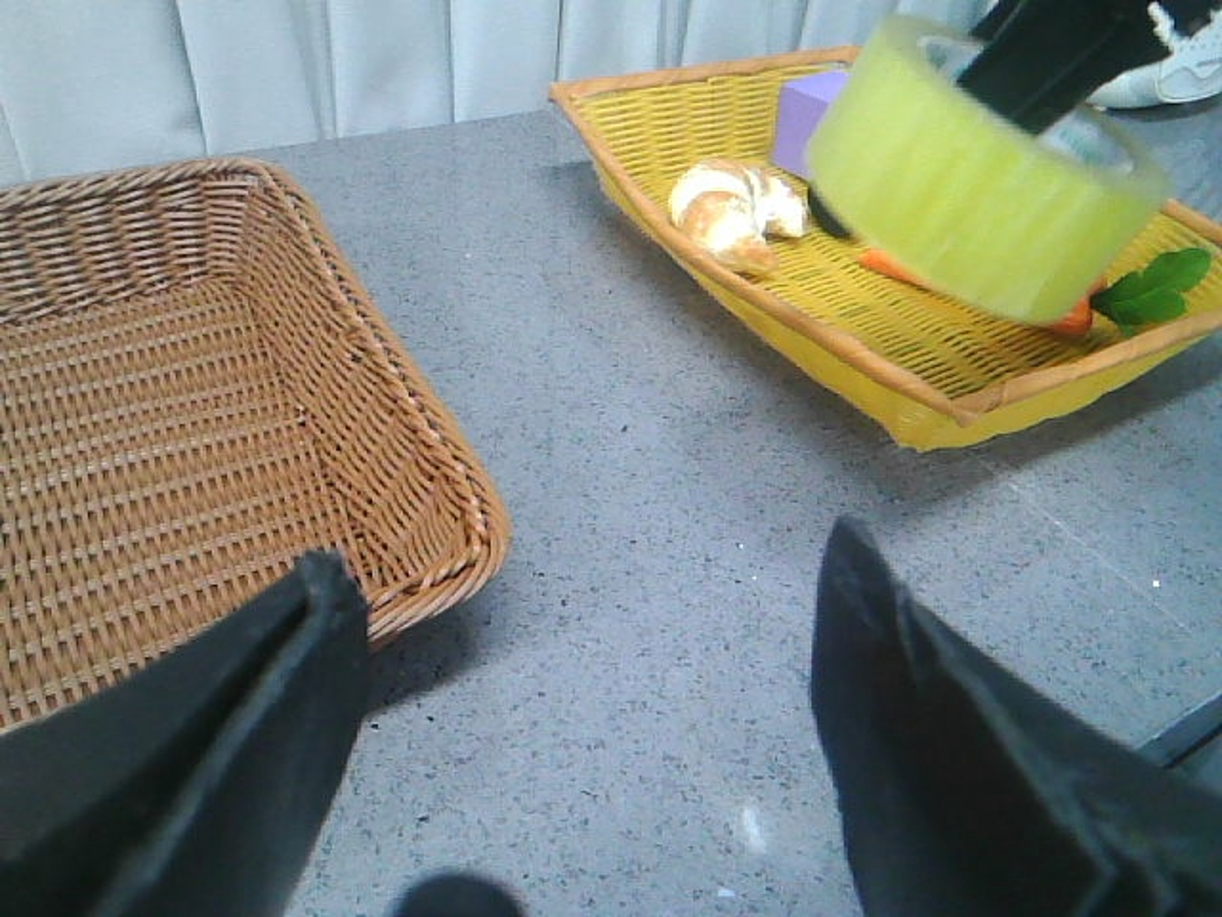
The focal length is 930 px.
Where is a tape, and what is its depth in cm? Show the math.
Position in the image: (1012, 218)
Edge pixels: (839, 96), (1112, 257)
Size in pixels = √((1112 - 839)² + (257 - 96)²) = 317 px
True size ≈ 10.1 cm
Depth = focal length · true size / size in pixels = 930 · 10.1 / 317 = 29.6 cm
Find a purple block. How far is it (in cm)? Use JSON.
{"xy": [804, 100], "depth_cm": 65.3}
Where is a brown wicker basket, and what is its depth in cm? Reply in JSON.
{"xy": [218, 411], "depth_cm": 44.5}
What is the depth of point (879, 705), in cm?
9.4
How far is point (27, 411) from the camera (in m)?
0.435
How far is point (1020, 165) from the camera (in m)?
0.274
